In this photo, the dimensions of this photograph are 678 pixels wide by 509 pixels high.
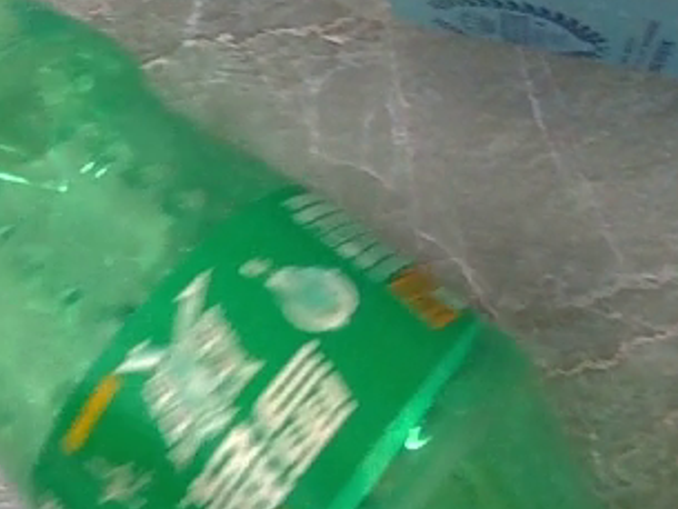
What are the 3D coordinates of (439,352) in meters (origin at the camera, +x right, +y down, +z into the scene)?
(0.011, 0.011, 0.100)

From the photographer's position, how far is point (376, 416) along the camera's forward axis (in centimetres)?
9.7

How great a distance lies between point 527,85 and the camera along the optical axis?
0.506 feet

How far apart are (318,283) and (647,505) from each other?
7.7 cm

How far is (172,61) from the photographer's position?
0.168 m

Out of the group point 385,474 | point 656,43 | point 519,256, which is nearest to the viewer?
point 385,474

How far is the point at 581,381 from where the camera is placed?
0.491 feet

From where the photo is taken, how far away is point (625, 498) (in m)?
0.147

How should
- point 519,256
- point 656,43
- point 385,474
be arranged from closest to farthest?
1. point 385,474
2. point 656,43
3. point 519,256

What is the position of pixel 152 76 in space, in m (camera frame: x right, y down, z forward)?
(-0.037, -0.035, 0.169)

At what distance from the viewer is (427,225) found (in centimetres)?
15.6

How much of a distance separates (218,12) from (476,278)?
71 mm

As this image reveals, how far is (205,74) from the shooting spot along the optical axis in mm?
166

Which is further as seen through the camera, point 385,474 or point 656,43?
point 656,43

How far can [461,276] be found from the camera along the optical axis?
155 millimetres

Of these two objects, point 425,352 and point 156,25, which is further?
point 156,25

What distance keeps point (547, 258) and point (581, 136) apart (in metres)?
0.022

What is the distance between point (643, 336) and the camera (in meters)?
0.148

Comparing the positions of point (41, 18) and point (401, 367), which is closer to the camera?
point (401, 367)

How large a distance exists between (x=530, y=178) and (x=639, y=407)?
0.041 metres

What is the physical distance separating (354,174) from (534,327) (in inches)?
1.62

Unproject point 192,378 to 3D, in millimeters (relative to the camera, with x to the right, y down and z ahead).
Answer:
(-17, 14, 99)
